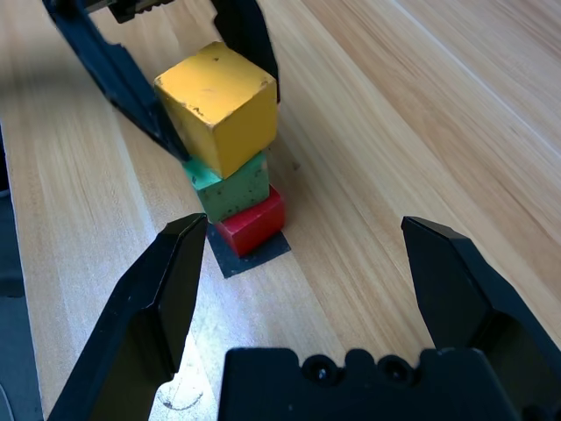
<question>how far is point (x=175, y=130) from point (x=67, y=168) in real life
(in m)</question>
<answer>Straight line: 0.176m.</answer>
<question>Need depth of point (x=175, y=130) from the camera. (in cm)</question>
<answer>I'd estimate 15.9cm.</answer>
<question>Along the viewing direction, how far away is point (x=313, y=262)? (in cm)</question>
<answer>I'd say 23.6cm.</answer>
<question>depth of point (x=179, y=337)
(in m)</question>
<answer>The camera is 0.097m from point (x=179, y=337).</answer>
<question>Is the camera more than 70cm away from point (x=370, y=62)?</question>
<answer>nope</answer>
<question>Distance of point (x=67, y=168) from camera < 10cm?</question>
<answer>nope</answer>
